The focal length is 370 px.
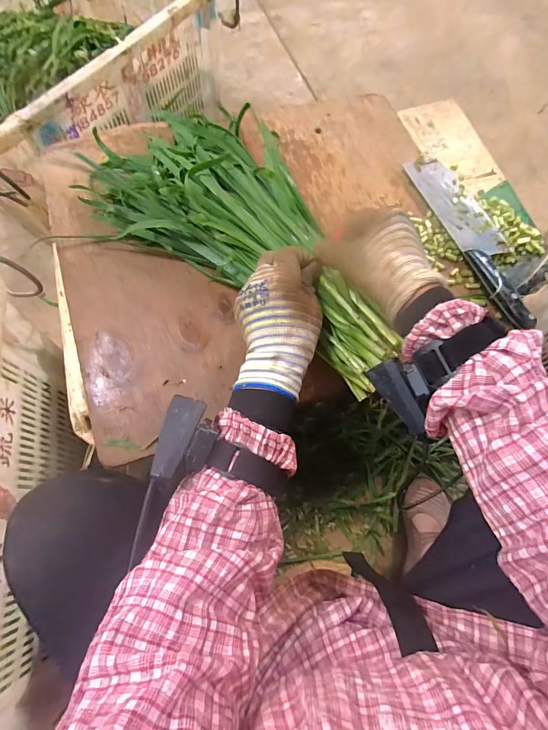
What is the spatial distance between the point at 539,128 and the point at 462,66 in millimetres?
311

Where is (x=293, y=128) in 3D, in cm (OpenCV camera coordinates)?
(3.0, -35.3, 55.0)

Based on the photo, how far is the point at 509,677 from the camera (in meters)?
0.218

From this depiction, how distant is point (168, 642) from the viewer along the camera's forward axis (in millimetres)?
225

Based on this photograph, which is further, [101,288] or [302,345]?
[101,288]

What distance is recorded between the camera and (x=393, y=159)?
53.1 centimetres

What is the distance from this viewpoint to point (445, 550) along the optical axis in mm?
430

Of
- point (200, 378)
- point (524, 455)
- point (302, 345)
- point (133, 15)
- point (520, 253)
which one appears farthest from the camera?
point (133, 15)

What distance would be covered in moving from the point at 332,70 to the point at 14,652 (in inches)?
60.44

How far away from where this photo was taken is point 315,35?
3.946 feet

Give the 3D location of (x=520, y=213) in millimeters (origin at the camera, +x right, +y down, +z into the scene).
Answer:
(340, -210, 510)

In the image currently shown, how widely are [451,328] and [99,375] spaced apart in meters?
0.369

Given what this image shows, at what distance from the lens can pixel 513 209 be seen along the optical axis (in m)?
0.512

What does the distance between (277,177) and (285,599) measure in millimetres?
458

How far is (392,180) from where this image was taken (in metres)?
0.519

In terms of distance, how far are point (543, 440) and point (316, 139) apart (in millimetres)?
506

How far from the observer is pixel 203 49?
0.836 metres

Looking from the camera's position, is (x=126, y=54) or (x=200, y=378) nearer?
(x=200, y=378)

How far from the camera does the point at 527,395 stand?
0.738 feet

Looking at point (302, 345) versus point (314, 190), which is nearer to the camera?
point (302, 345)

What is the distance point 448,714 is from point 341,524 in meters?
0.523

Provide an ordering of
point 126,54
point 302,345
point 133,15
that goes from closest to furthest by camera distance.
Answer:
1. point 302,345
2. point 126,54
3. point 133,15

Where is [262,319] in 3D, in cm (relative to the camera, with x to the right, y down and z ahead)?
(-1.0, -4.2, 33.6)
